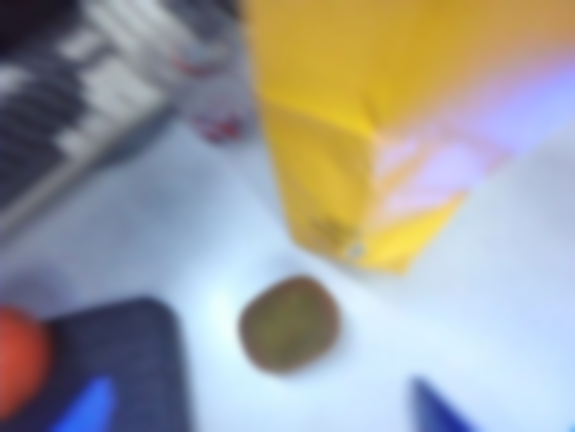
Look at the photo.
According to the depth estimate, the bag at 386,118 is 131 millimetres from the camera.
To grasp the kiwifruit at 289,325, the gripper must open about 73 millimetres.
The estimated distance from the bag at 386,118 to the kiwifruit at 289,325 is 181 millimetres.
